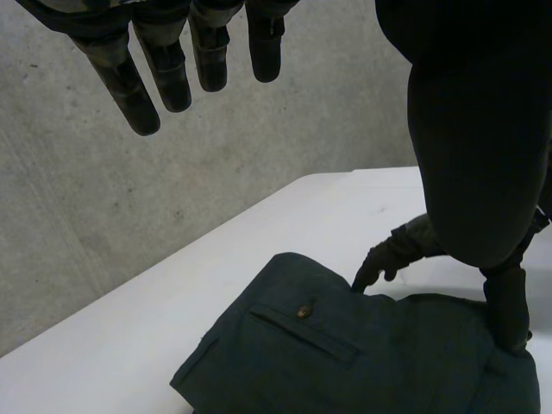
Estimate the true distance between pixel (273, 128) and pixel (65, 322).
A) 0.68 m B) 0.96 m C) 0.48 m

A

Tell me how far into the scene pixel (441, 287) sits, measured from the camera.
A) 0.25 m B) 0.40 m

B

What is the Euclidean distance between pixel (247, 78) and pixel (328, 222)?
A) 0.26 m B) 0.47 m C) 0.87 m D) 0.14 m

B

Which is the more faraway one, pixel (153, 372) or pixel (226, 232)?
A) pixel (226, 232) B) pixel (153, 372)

A

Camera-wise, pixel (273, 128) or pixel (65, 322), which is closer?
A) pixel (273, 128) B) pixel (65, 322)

B

